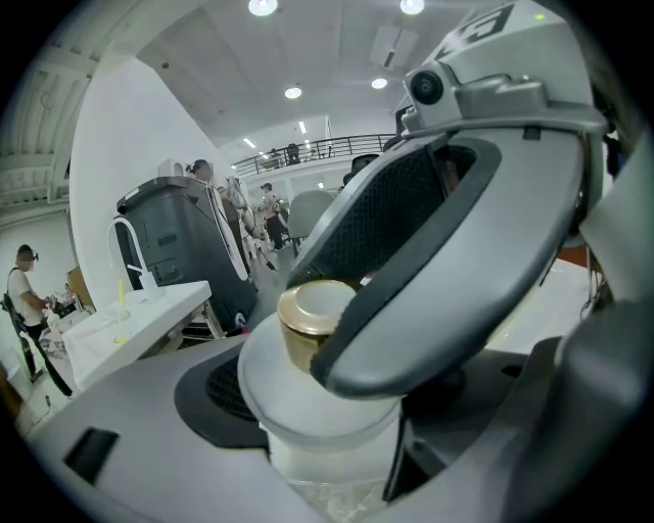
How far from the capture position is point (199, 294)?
413mm

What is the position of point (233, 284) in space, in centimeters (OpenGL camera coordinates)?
(-64.8, -17.8, -96.4)

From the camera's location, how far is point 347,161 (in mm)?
5148

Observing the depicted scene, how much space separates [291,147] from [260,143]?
4.474ft

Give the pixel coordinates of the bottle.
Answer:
[319, 352]

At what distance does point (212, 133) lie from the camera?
4.011 m

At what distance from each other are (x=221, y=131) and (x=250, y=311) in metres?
6.910

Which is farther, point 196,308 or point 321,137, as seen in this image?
point 321,137

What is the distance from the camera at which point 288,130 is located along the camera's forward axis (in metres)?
4.983

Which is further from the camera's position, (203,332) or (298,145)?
(298,145)

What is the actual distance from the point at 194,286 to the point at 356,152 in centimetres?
665.3

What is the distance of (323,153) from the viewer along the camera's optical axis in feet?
17.446

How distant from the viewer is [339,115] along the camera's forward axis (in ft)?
15.552

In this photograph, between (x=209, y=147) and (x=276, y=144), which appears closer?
(x=209, y=147)

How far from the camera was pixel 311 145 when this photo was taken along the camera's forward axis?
17.320 feet

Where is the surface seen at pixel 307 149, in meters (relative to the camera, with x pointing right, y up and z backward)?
(-0.793, 4.280, -5.279)

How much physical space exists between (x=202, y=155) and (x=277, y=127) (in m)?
4.210

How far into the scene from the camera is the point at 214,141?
173.74 inches
